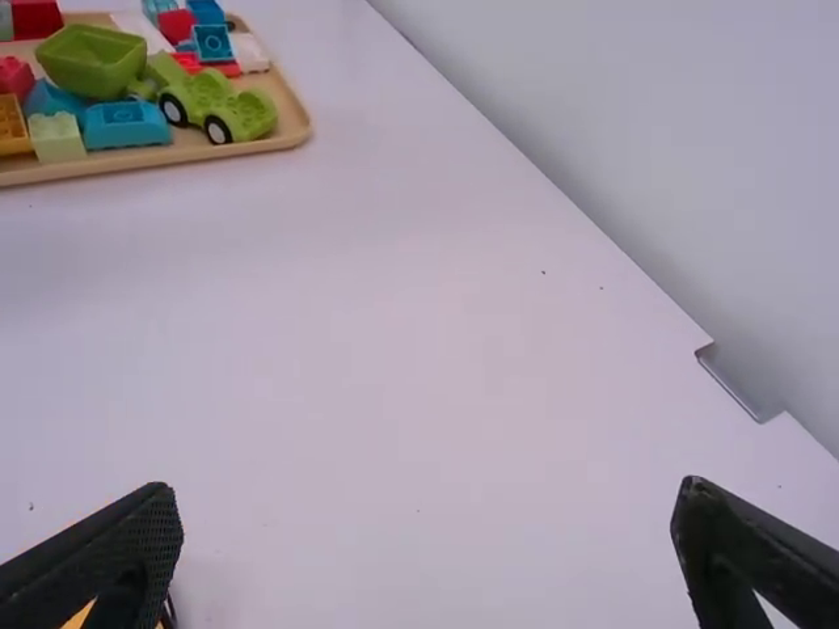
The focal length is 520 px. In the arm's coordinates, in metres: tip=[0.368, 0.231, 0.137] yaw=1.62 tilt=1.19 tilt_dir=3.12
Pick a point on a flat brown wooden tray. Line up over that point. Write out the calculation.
Flat brown wooden tray: at (291, 129)
Spot straight below the gripper: below the image
Gap right in the image ~ -0.096 m
Gap up in the image ~ 0.407 m
Image right, in the arm's axes = (cos(yaw), sin(yaw)) = (cos(1.62), sin(1.62)) = (-0.049, 0.999)
Image up, in the arm's axes = (-sin(yaw), cos(yaw)) = (-0.999, -0.049)
Move = gap right * image right + gap up * image up = -0.096 * (-0.049, 0.999) + 0.407 * (-0.999, -0.049) = (-0.402, -0.116) m
New position = tip + move = (0.368, 0.231) + (-0.402, -0.116) = (-0.034, 0.115) m
Distance to move = sqrt((-0.402)**2 + (-0.116)**2) = 0.418 m
Lined up before the move (within 0.02 m)? 0.418 >= 0.02, so no
